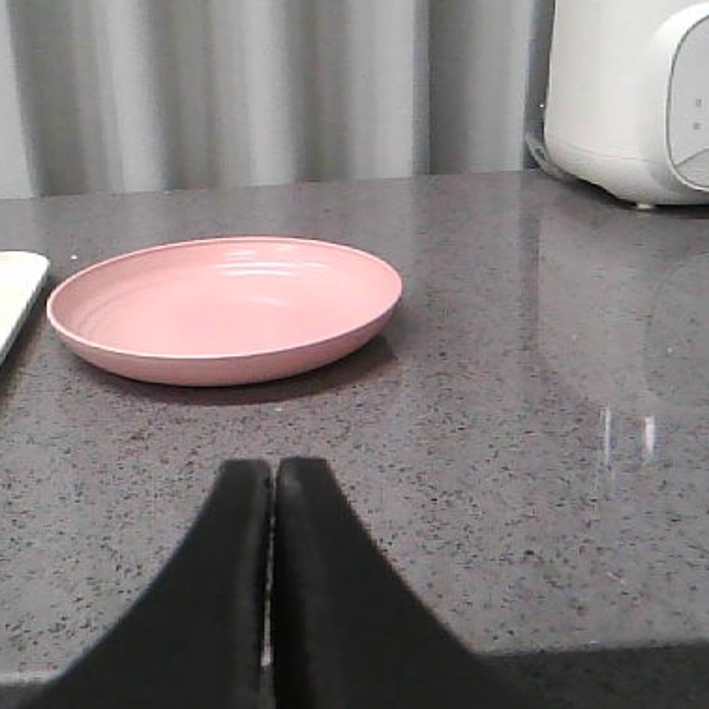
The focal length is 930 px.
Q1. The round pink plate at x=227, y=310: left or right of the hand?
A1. The round pink plate at x=227, y=310 is positioned to the gripper's left.

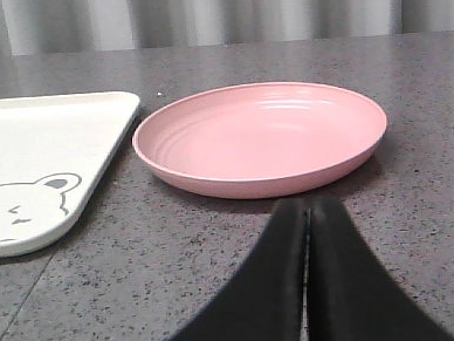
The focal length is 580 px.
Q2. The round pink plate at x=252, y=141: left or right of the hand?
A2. The round pink plate at x=252, y=141 is positioned to the gripper's left.

